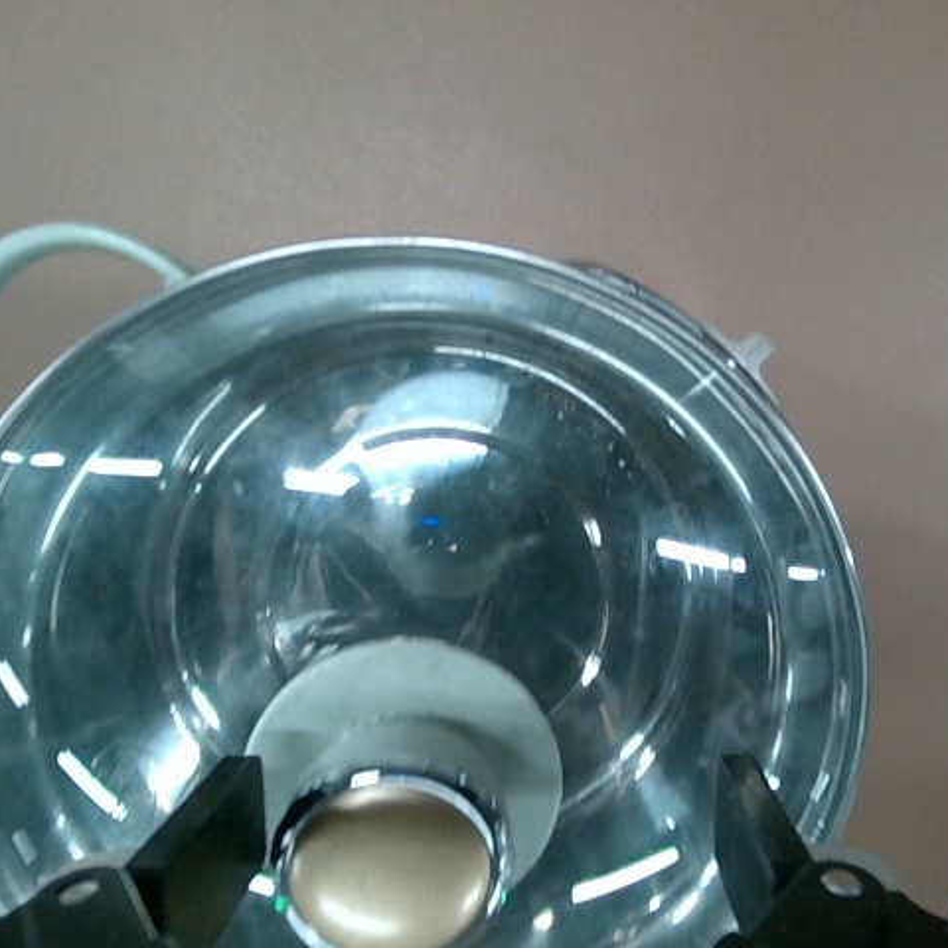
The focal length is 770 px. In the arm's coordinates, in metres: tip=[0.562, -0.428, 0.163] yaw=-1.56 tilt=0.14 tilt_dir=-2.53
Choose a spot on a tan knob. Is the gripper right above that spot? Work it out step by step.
Tan knob: at (390, 869)
Spot straight below the gripper: (491, 772)
Error right in the picture: about -0.020 m
Error up in the picture: about -0.006 m
Picture right, in the arm's axes = (cos(yaw), sin(yaw)) = (cos(-1.56), sin(-1.56)) = (0.011, -1.000)
Picture up, in the arm's axes = (-sin(yaw), cos(yaw)) = (1.000, 0.011)
Move = error right * picture right + error up * picture up = -0.020 * (0.011, -1.000) + (-0.006) * (1.000, 0.011) = (-0.006, 0.020) m
Goal = tip + move = (0.562, -0.428) + (-0.006, 0.020) = (0.556, -0.408) m
Distance to move = sqrt((-0.006)^2 + 0.020^2) = 0.021 m
Lined up (within 0.02 m)? 0.021 >= 0.02, so no
